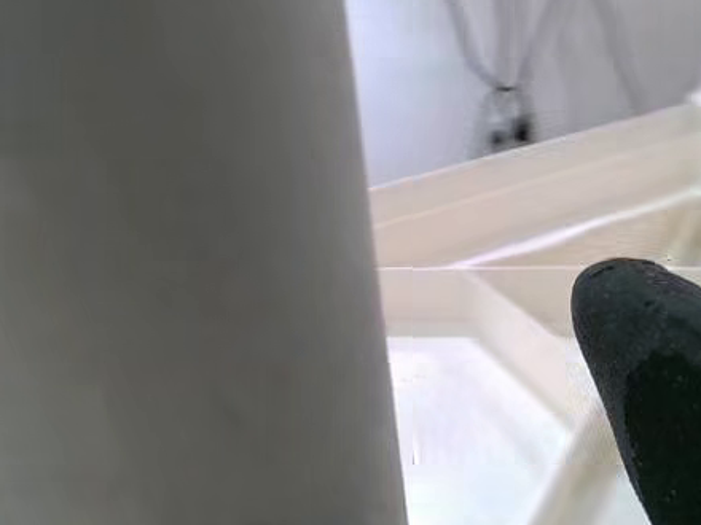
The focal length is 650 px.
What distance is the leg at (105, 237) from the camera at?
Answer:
Looks like 1.9 inches.
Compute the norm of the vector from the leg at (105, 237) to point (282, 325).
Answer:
About 0.7 inches apart.
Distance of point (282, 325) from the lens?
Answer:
Its depth is about 2.3 inches.
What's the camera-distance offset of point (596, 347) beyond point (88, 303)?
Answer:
Roughly 1.6 inches farther from the camera.
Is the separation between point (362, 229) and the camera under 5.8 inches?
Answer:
Yes
